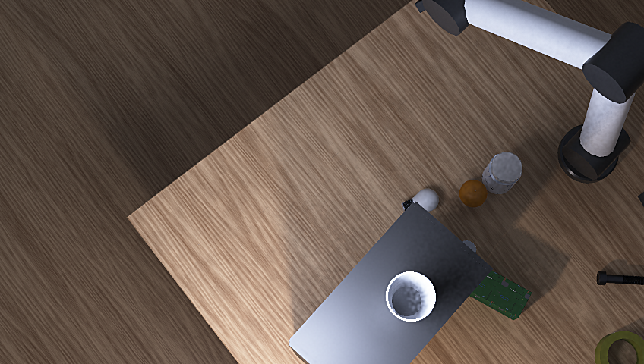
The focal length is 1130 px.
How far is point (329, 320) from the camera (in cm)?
195.1
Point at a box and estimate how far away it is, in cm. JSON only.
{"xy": [502, 295], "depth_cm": 240.9}
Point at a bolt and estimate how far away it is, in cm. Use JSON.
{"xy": [618, 279], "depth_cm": 245.9}
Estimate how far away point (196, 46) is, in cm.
341.1
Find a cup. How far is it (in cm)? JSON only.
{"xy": [410, 296], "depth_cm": 195.4}
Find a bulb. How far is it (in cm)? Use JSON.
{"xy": [423, 199], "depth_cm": 247.0}
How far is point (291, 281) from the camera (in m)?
2.486
